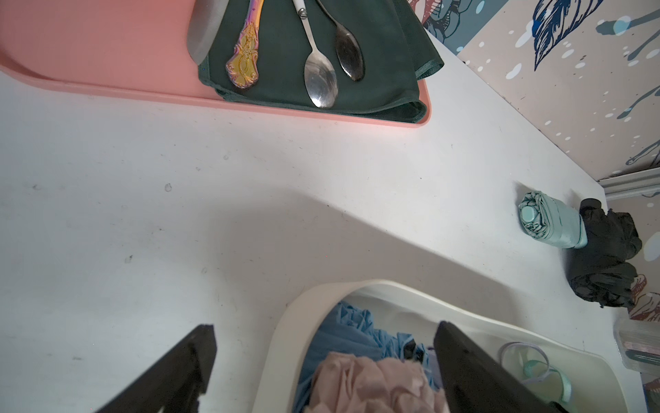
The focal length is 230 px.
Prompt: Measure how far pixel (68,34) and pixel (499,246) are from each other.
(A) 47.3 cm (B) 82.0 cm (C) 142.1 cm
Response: A

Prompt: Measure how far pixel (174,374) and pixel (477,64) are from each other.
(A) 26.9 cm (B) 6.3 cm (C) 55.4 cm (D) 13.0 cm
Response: C

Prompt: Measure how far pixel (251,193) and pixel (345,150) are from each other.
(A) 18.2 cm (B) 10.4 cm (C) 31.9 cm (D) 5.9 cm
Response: B

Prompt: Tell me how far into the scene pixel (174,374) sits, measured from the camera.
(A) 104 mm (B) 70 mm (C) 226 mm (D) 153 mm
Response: B

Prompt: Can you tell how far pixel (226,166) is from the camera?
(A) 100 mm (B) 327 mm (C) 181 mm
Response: C

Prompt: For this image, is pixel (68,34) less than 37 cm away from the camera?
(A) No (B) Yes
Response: B

